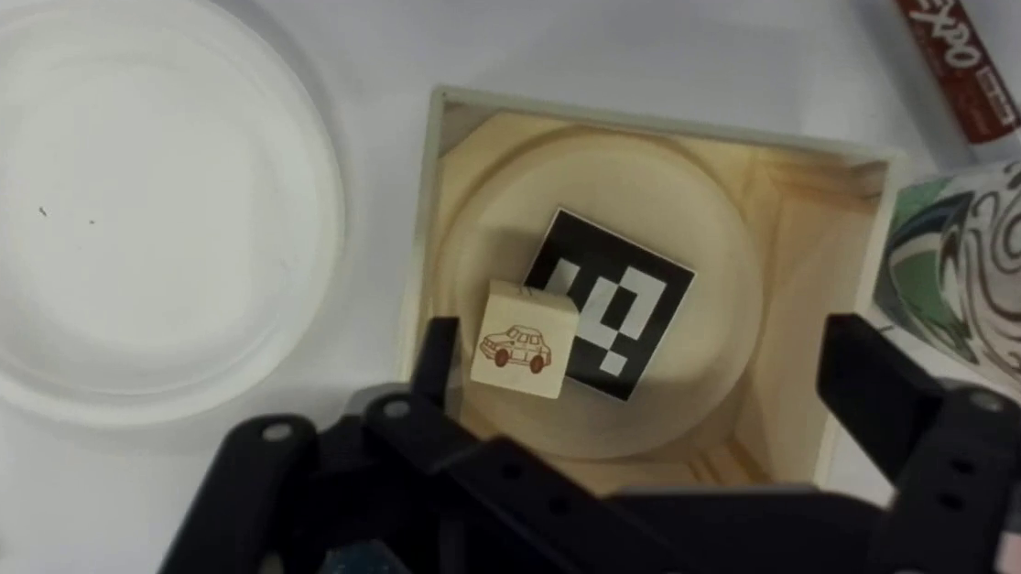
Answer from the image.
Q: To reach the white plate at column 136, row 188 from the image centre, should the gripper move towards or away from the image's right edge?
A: Away from.
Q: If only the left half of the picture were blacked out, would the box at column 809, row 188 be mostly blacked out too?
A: No.
